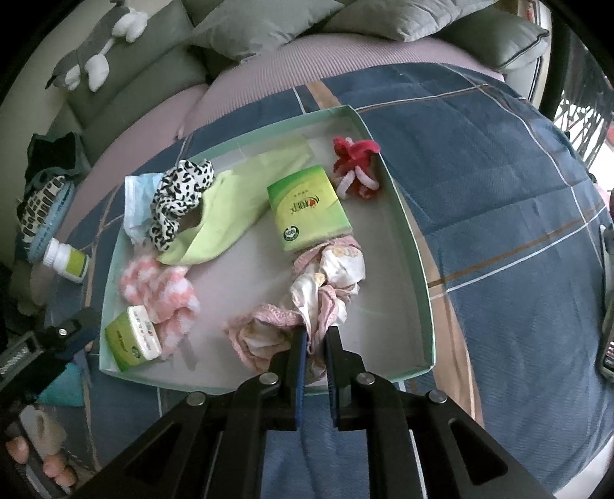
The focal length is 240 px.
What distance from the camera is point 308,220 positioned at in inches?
5.94

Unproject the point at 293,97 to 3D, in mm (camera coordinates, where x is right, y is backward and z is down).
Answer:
(-26, -278, -255)

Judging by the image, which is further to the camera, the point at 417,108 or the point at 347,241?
the point at 417,108

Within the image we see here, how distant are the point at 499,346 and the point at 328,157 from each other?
20.5 centimetres

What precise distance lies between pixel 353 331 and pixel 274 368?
0.065 m

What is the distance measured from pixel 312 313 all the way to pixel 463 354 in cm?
9.6

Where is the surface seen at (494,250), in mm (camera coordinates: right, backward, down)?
(129, -128, -14)

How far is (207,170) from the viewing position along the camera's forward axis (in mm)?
175

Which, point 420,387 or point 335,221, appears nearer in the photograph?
point 420,387

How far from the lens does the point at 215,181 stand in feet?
0.668

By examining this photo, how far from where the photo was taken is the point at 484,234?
0.134 m

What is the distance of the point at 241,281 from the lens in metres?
0.177

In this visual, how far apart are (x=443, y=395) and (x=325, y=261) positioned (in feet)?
0.303

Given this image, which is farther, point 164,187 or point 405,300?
point 164,187

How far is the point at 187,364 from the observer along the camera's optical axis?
0.538ft

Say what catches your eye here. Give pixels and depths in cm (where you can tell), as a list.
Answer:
- lime-green cloth (230,207): 20.4 cm
- shallow green-rimmed tray (416,246)
- grey plush toy (100,54)
- navy plaid blanket (480,173): 14.8 cm
- red-and-white knotted rope toy (355,167)
- pink-and-white printed garment (326,284): 13.4 cm

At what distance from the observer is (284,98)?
0.284m

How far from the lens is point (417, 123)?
18.7 centimetres
